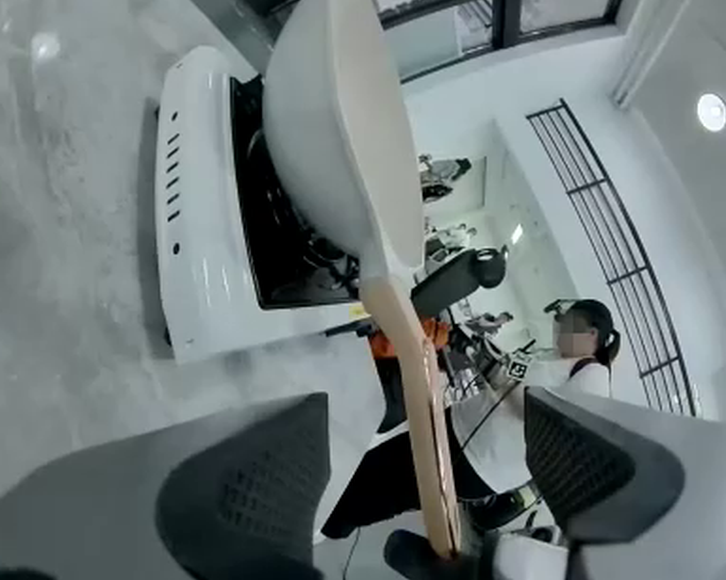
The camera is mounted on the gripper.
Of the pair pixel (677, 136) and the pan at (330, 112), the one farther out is pixel (677, 136).
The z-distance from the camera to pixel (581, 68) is eight feet.
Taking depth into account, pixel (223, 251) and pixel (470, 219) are twenty-three feet apart.
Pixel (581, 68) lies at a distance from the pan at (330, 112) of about sixteen feet.
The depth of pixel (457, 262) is three feet.
